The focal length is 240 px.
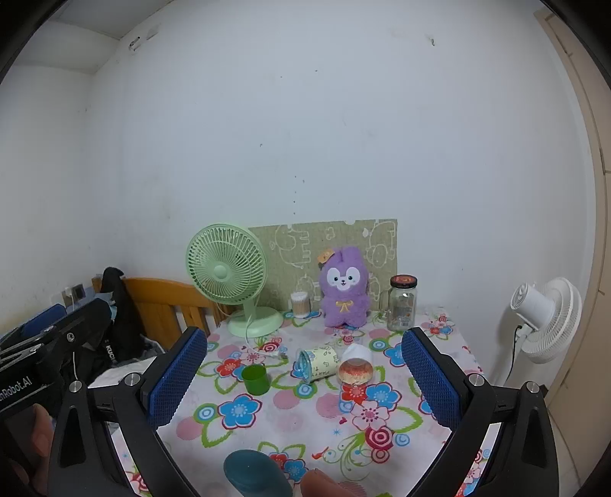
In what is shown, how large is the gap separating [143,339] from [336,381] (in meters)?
0.965

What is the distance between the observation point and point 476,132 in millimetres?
509

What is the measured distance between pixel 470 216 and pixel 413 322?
37.8 cm

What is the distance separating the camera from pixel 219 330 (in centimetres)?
68.1

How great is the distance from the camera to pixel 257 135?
2.129ft

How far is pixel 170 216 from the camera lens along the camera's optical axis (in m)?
0.777

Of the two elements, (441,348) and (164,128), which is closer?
(441,348)

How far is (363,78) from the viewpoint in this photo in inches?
21.27

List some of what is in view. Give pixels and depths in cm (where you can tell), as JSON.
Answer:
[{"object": "white floor fan", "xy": [546, 317]}, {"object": "small green cup", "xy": [256, 378], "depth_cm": 43.3}, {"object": "dark teal cup", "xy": [256, 474]}, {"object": "floral tablecloth", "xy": [305, 412], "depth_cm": 36.0}]

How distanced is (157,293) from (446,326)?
104.9cm

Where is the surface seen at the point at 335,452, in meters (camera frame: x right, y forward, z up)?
(0.048, 0.268, -0.289)

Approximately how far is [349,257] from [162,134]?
83.9cm

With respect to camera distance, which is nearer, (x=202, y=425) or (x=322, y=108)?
(x=202, y=425)

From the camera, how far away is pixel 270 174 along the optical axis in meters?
0.678

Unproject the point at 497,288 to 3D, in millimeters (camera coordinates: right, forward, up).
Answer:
(680, 615, -95)

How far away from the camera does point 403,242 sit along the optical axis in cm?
65.4

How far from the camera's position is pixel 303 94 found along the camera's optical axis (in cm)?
59.0

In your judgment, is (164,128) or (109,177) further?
(109,177)
